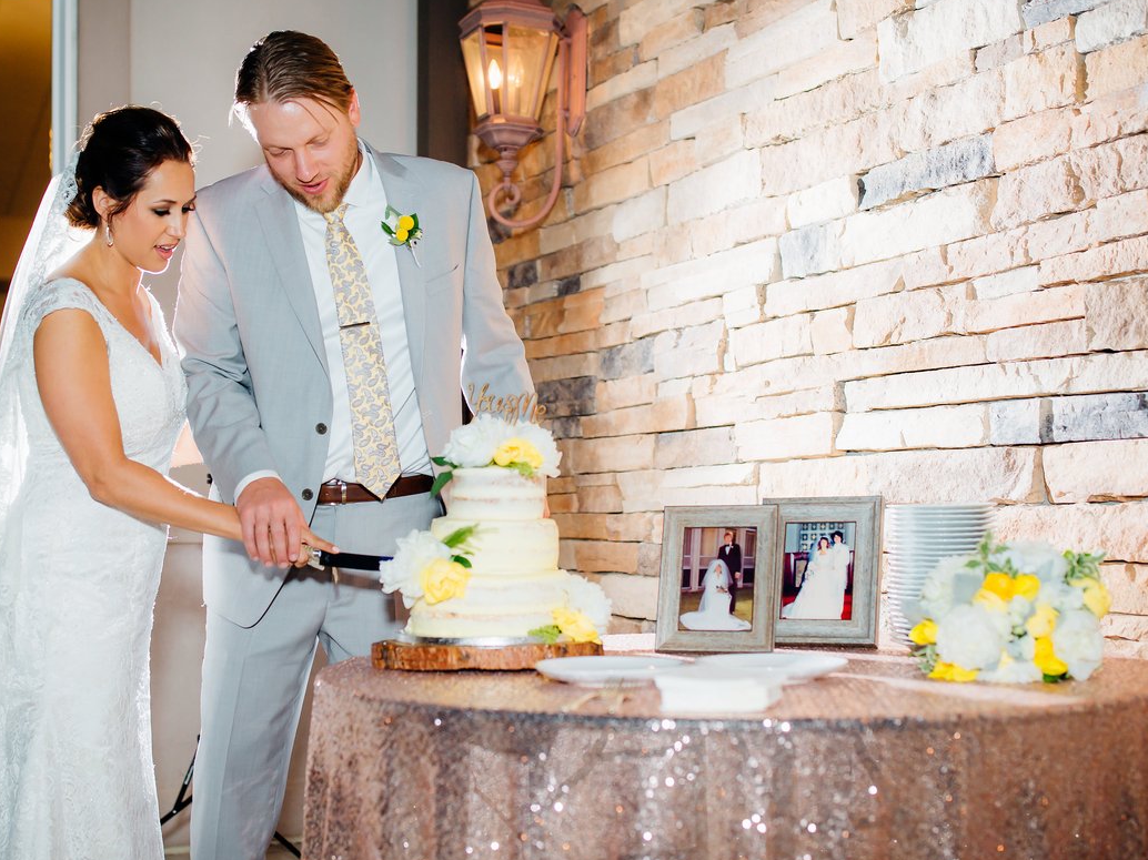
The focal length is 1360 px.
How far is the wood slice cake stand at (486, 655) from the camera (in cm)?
181.3
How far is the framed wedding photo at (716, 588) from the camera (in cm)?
203.7
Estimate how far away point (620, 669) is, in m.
1.698
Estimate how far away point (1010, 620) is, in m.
1.718
